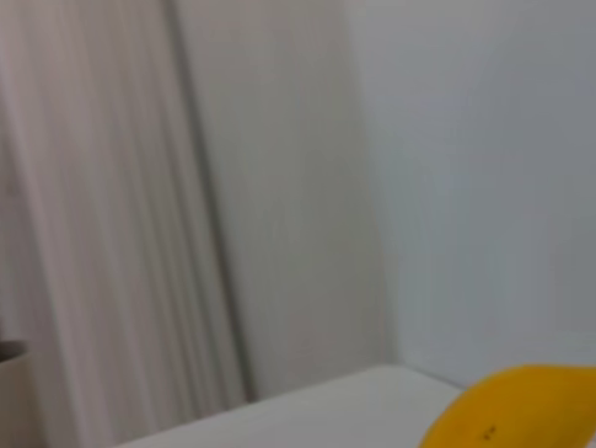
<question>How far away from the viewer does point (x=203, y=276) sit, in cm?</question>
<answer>172.8</answer>
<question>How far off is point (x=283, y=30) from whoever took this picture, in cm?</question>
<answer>123.8</answer>
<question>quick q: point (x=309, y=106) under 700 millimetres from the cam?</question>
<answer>No.</answer>
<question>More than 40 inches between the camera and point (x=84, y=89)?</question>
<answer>Yes.</answer>
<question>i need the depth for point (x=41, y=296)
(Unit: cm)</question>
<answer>167.7</answer>
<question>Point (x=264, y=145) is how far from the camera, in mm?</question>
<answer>1393</answer>
